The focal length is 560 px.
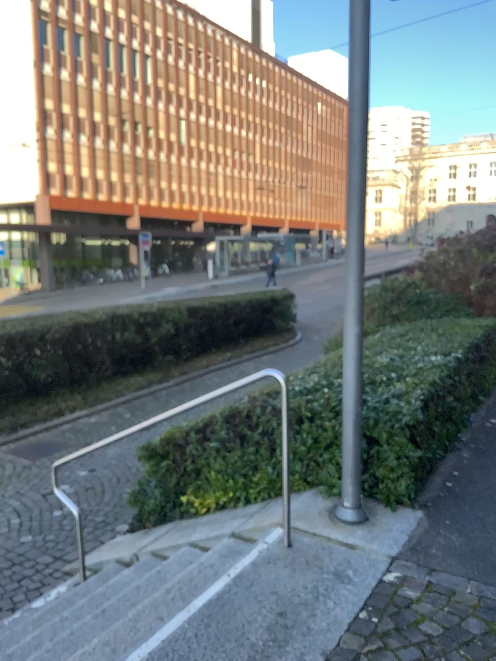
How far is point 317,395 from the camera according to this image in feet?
13.0

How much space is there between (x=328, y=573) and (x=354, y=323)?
138 cm

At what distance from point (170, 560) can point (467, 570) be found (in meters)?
1.75

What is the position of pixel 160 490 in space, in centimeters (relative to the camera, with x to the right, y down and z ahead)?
(-73, 140, 466)

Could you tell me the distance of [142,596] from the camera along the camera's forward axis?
2.99 m

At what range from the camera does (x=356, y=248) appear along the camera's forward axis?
3.21m

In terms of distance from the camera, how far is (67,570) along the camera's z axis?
4500 mm

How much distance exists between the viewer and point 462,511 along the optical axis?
135 inches

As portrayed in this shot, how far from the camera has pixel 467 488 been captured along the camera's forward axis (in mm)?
3756

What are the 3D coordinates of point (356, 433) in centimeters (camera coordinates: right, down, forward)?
(66, 67, 335)

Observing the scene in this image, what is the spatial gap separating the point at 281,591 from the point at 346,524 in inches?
31.0

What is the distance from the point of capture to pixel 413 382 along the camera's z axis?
420cm

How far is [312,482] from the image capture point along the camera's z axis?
3.79 metres

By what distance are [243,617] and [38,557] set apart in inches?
108

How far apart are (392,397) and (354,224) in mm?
1420

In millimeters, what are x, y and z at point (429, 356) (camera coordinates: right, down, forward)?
(1578, 287, 4824)

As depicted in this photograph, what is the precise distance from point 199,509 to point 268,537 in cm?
136

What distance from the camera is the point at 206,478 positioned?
4.31m
